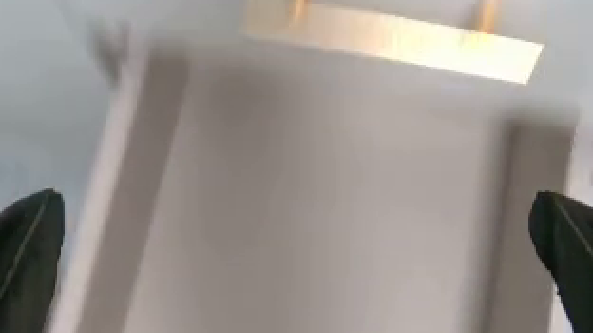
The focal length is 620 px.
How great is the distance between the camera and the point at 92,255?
45.0 centimetres

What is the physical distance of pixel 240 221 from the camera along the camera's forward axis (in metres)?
0.58

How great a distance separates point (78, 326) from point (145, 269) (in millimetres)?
126

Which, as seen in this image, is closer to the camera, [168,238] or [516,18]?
[516,18]

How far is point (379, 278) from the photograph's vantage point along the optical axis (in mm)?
569

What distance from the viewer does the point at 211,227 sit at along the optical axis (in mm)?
582

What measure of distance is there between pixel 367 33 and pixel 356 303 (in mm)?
308

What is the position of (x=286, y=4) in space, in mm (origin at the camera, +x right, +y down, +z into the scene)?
(-6, -82, 327)

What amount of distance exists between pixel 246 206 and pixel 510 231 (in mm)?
235

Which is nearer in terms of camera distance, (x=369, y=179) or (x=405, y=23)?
(x=405, y=23)

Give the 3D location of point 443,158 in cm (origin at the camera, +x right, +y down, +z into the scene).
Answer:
(13.3, -0.6, 58.2)

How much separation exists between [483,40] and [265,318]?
1.091ft

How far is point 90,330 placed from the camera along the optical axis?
18.39 inches

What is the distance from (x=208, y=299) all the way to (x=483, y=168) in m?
0.28

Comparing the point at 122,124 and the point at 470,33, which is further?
the point at 122,124

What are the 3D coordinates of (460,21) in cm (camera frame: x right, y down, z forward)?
(8.0, -7.0, 31.8)

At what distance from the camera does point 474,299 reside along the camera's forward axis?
0.56 metres

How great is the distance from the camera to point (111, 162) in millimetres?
464

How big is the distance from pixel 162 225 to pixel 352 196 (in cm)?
18.0

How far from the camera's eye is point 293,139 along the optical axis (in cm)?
58.5

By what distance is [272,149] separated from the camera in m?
0.59
